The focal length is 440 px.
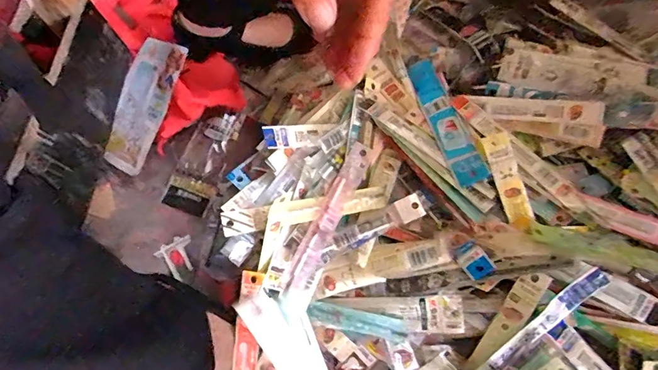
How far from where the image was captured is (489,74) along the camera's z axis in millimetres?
508

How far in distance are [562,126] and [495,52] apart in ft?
0.38

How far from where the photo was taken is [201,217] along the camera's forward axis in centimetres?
56.5

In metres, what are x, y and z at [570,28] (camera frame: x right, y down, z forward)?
(0.293, -0.190, 0.530)

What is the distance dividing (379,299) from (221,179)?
0.857 ft

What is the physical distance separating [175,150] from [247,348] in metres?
0.28

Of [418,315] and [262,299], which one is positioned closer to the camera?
[262,299]

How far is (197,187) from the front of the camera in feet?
1.89

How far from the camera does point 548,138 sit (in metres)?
0.50

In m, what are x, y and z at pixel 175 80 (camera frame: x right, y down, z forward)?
(-0.194, -0.132, 0.553)

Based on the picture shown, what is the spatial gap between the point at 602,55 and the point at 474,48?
14.7cm

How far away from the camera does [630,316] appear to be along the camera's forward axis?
419 millimetres

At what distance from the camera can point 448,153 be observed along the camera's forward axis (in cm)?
47.0

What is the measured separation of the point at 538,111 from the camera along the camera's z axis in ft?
1.61

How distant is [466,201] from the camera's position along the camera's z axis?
0.45m

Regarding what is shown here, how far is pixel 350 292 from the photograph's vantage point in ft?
1.57

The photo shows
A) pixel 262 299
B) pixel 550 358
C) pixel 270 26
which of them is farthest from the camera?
pixel 270 26

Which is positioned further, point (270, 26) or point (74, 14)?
point (270, 26)

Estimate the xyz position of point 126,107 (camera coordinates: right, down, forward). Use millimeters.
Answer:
(-276, -106, 594)

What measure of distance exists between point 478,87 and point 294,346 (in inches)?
14.11

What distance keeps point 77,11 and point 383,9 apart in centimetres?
42.8

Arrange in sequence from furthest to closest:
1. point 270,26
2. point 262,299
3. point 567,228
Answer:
1. point 270,26
2. point 567,228
3. point 262,299

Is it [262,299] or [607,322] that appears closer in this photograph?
[262,299]
